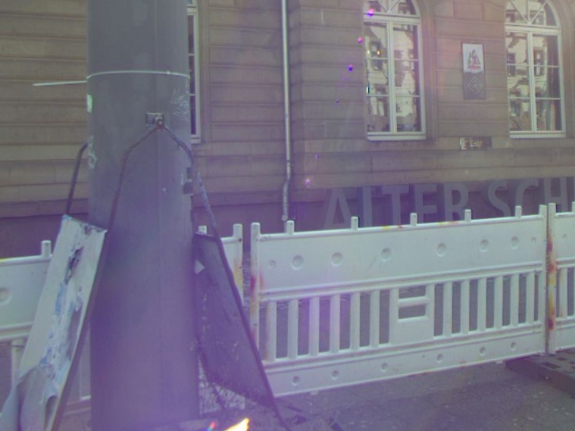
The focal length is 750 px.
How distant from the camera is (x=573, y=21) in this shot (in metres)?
14.5

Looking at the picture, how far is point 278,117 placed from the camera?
1239cm

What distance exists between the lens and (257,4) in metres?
12.1

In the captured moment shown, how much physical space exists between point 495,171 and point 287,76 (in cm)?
435

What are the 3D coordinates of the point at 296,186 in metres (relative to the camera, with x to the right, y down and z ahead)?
(0.15, -0.46, 12.20)

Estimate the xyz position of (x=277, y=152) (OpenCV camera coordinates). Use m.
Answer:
(-0.15, -1.00, 12.37)

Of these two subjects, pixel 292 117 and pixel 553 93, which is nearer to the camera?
pixel 292 117

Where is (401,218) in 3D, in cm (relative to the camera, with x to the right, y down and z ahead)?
(186, 4, 1223)

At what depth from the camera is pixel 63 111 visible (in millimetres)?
10947

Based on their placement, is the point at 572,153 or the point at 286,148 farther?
the point at 572,153

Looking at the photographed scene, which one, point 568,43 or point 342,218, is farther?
point 568,43

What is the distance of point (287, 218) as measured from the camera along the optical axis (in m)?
12.2

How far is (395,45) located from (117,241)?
5730mm

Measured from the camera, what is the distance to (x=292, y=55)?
483 inches

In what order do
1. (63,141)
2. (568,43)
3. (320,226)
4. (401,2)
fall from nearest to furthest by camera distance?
(63,141), (320,226), (401,2), (568,43)

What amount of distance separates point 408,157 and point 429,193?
743 mm

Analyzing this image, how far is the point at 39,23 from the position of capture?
10709 millimetres

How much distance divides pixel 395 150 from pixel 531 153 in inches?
120

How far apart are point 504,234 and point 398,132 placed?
97.1 inches

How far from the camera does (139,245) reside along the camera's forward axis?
11430 millimetres

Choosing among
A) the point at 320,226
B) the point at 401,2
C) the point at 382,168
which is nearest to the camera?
the point at 320,226

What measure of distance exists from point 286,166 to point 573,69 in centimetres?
640

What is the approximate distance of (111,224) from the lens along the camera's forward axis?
11.3m
